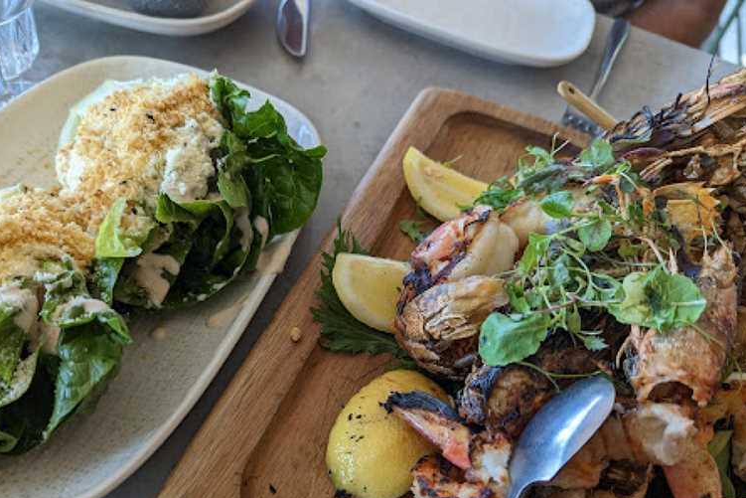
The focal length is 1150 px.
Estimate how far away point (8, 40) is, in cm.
69.1
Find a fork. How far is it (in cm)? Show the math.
Location: (601, 78)
Opposite edges: (577, 129), (625, 20)
Size in the image = sqrt((625 - 577)**2 + (129 - 20)**2) = 119 px
Actual size ~ 8.3 cm
Depth = focal length * actual size / size in the image = 1150 * 8.3 / 119 = 80.2 cm
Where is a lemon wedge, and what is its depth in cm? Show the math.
Location: (439, 186)
Opposite edges: (403, 164), (469, 204)
Size in the image = sqrt((469 - 403)**2 + (204 - 164)**2) = 77 px
Actual size ~ 4.4 cm
Depth = focal length * actual size / size in the image = 1150 * 4.4 / 77 = 65.7 cm
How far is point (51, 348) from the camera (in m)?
0.52
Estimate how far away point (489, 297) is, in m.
0.53
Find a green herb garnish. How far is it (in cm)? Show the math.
Location: (584, 257)
Opposite edges: (574, 337), (600, 140)
Size in the image = sqrt((600 - 574)**2 + (337 - 140)**2) = 199 px
Actual size ~ 9.1 cm
Depth = focal length * actual size / size in the image = 1150 * 9.1 / 199 = 52.6 cm
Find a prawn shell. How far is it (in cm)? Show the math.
Location: (691, 343)
Opposite edges: (642, 401), (735, 269)
Size in the image = sqrt((735 - 642)**2 + (401 - 269)**2) = 161 px
Actual size ~ 7.0 cm
Depth = focal length * actual size / size in the image = 1150 * 7.0 / 161 = 50.0 cm
